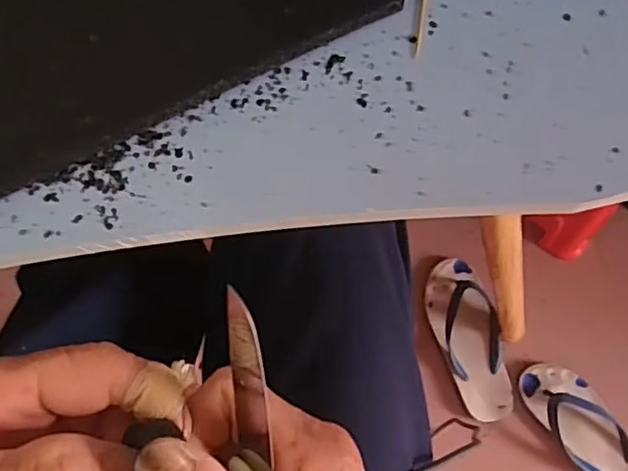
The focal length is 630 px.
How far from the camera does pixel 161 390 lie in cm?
20.3

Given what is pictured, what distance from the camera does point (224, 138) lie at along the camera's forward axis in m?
0.286

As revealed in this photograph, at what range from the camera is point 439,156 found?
27.7cm

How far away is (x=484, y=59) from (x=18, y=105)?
0.214 metres

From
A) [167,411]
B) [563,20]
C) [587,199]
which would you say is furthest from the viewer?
[563,20]

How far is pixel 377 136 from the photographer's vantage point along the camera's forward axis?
0.926ft

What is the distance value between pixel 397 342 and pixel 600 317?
756 millimetres

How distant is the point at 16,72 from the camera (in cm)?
28.6

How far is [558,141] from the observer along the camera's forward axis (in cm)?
27.8

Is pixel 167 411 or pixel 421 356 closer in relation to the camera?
pixel 167 411

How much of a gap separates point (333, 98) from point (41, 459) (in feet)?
0.615

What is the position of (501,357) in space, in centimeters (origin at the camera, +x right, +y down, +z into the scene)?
(28.4, 18.4, 95.1)

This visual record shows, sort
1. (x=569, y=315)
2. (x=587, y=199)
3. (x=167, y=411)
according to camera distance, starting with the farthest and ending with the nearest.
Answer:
1. (x=569, y=315)
2. (x=587, y=199)
3. (x=167, y=411)

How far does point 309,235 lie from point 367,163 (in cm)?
12.6

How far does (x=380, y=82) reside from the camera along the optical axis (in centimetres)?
29.1

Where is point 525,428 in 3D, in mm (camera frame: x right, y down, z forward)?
(305, 278, 910)

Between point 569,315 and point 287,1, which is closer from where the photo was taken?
point 287,1

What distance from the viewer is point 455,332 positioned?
93.8 centimetres

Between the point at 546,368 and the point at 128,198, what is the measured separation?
2.687 feet

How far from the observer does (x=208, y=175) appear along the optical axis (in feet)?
0.920

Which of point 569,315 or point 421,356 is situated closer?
point 421,356

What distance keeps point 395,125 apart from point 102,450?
0.177 metres

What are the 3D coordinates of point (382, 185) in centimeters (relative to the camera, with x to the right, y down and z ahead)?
(3.0, -2.2, 27.5)
